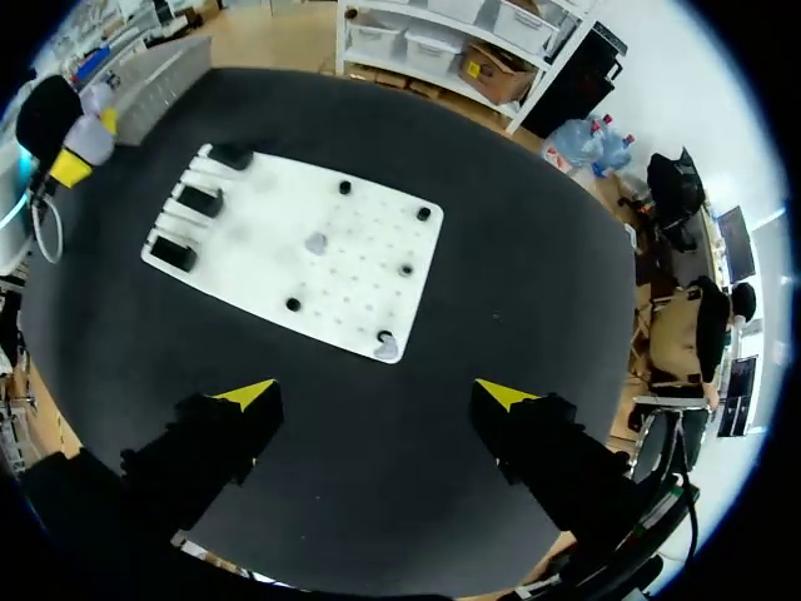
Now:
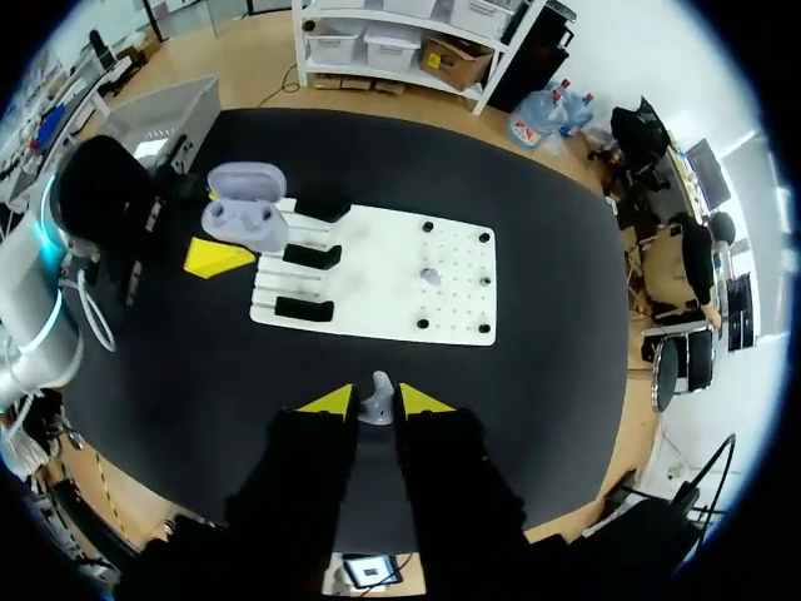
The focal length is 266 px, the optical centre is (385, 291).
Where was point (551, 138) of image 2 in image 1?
[582, 172]
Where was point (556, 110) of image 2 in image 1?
[591, 142]
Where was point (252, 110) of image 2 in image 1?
[239, 69]
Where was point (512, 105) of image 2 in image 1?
[548, 131]
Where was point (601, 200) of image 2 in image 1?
[618, 224]
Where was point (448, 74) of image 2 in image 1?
[486, 86]
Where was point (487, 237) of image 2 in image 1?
[427, 214]
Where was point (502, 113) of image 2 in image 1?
[536, 137]
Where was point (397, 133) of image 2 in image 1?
[360, 94]
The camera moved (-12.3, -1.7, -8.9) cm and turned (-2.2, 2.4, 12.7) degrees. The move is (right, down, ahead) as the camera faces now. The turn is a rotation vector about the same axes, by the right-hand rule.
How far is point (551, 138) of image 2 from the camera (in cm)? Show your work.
Match in image 1: (582, 172)
Lens distortion: too large to triangulate
Depth ≈ 141.3 cm
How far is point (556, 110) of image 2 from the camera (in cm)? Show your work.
Match in image 1: (591, 142)
Lens distortion: too large to triangulate
Depth ≈ 100.1 cm
